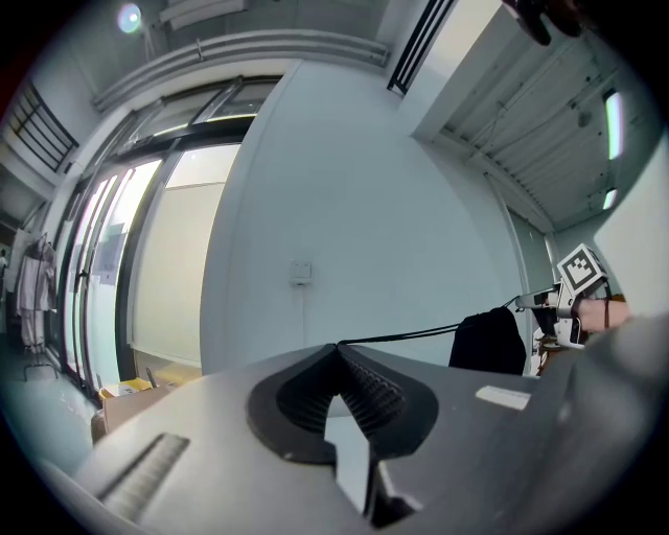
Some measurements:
**I need to know which is nearer the camera, the surface at <387, 276> or the surface at <351, 168>.**
the surface at <387, 276>

**Relative to the camera, is the surface at <198, 316> nearer than the small switch plate at <302, 275>? True or false?**
false

**How far does the surface at <391, 129> lie from the point of view of this shot? Roughly is fine. Say it as you would aloud.**
ninety-eight centimetres

**How far is the surface at <216, 315> from me, looking through this camera? Roughly is fine. Say it as you would aloud.**
forty-eight centimetres

**Please tell me the depth of the surface at <413, 324> as seen from the camera. Roughly is fine. Say it as you would aloud.**
sixty-two centimetres

